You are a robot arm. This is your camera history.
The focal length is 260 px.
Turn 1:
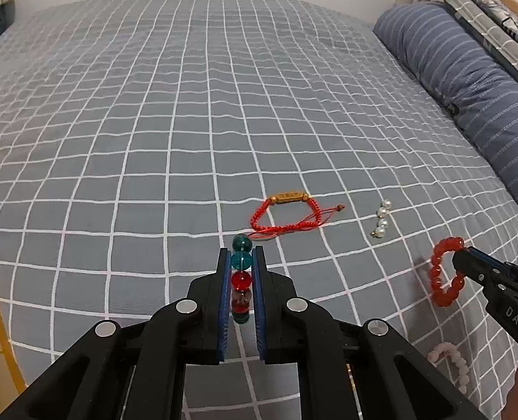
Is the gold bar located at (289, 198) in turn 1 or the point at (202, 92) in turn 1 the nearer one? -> Closer: the gold bar located at (289, 198) in turn 1
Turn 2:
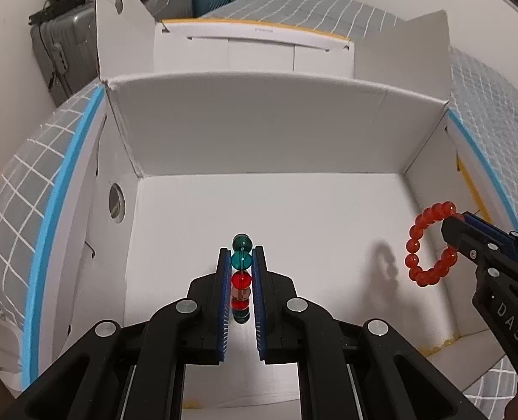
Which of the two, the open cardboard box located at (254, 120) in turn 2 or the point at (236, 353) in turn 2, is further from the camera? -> The open cardboard box located at (254, 120) in turn 2 is farther.
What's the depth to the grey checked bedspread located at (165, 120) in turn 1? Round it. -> 31 cm or so.
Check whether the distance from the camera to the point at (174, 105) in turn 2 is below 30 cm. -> yes
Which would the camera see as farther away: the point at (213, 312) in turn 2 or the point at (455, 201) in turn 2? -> the point at (455, 201) in turn 2
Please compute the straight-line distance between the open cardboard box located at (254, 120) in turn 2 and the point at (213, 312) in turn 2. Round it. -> About 17 cm.
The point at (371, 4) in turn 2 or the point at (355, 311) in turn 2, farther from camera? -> That's the point at (371, 4) in turn 2.
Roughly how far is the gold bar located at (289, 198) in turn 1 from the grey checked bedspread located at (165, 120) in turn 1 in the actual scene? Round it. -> The distance is about 19 cm.
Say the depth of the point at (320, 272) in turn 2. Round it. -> Estimated at 22 cm.
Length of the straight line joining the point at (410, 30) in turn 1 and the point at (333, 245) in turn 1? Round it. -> Looks like 82 cm.
